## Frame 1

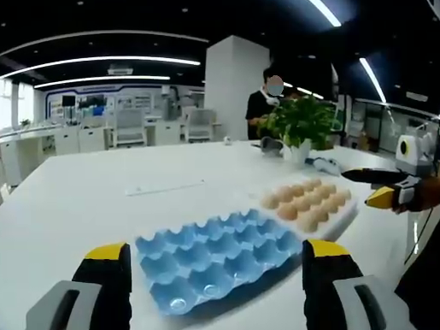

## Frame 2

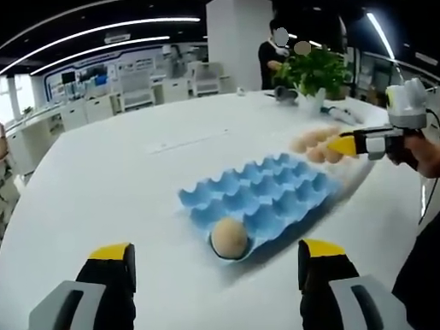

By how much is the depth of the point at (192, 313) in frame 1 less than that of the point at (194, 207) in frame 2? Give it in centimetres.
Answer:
7.8
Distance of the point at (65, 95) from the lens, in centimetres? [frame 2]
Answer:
355.3
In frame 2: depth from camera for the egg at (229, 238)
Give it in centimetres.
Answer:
18.0
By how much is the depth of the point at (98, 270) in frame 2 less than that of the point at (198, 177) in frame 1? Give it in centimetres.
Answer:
52.9
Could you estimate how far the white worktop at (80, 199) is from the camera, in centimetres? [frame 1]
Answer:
36.9
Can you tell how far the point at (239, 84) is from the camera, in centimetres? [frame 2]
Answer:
297.2
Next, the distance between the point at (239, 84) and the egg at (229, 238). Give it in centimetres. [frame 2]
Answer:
318.7
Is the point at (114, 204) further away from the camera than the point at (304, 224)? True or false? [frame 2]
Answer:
true
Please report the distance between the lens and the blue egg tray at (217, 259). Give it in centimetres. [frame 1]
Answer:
21.2
